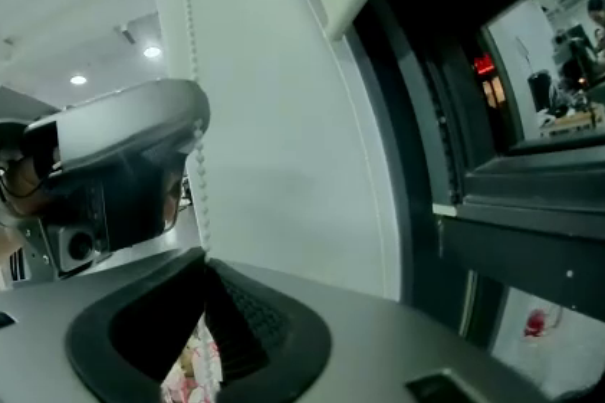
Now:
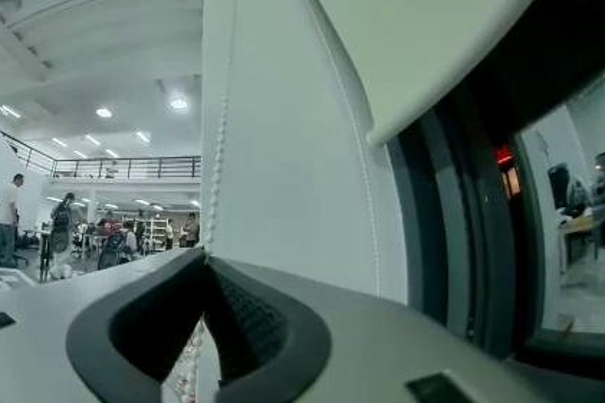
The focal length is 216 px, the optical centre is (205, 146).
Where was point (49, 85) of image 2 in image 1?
[17, 63]
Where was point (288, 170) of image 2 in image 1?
[237, 12]
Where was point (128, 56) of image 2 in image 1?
[88, 10]
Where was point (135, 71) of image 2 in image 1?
[99, 22]
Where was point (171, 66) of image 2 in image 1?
[134, 9]
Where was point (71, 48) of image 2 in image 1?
[28, 17]
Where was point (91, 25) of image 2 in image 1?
out of view
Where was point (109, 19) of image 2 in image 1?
out of view
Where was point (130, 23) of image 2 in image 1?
out of view
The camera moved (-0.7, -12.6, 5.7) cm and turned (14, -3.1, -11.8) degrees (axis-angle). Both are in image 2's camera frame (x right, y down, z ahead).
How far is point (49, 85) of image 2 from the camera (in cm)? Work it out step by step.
Same point in image 1: (17, 63)
Lens distortion: too large to triangulate
Depth ≈ 191.9 cm
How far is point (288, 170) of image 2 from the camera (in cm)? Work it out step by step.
Same point in image 1: (237, 12)
Lens distortion: too large to triangulate
Depth ≈ 23.7 cm
